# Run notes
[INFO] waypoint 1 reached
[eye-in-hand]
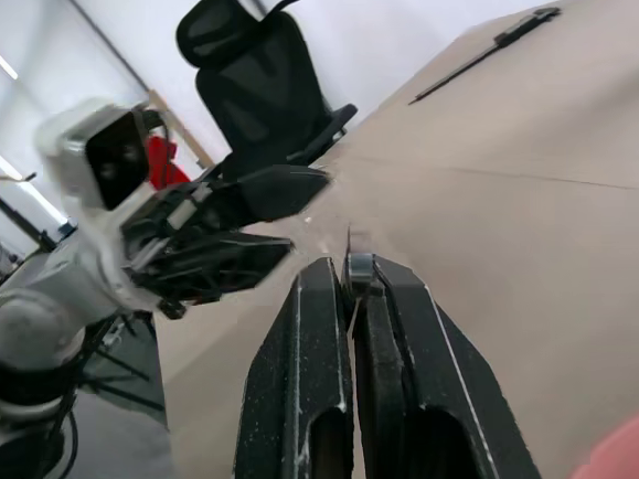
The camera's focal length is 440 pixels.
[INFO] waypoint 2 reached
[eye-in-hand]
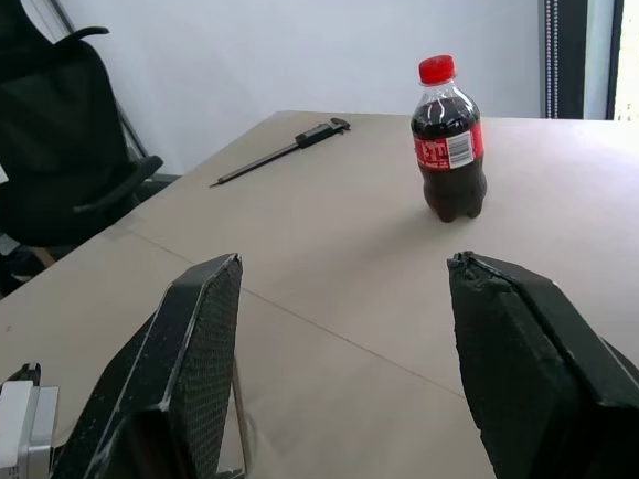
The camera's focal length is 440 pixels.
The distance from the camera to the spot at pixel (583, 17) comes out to 0.665 metres.
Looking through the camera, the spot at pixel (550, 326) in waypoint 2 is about 0.067 metres away.
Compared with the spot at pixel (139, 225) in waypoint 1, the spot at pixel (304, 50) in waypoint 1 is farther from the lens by 0.898 metres.
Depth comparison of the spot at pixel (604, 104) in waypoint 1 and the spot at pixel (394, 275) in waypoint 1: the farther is the spot at pixel (604, 104) in waypoint 1.
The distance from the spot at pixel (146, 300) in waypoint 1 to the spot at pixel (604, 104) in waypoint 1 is 0.416 metres.
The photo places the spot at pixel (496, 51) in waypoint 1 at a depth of 0.675 metres.
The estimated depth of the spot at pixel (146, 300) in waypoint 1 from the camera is 0.236 metres.
